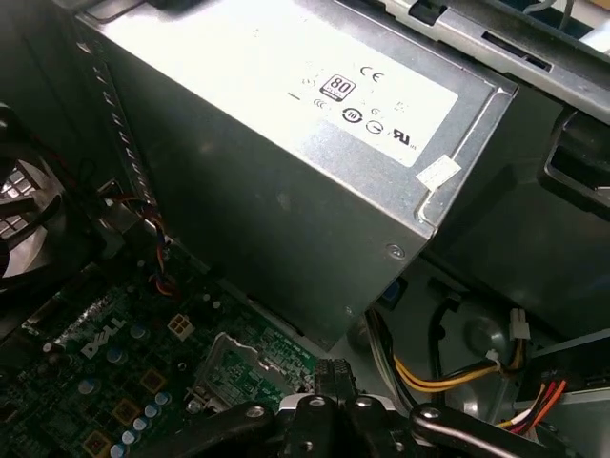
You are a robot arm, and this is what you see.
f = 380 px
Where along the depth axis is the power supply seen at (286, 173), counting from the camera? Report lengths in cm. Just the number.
12.3

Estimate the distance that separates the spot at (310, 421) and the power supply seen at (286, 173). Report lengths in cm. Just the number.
7.4

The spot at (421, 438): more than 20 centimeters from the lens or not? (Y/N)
N.

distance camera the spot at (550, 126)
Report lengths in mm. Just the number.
159

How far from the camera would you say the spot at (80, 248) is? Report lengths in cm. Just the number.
17.3

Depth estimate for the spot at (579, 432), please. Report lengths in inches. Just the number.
8.1

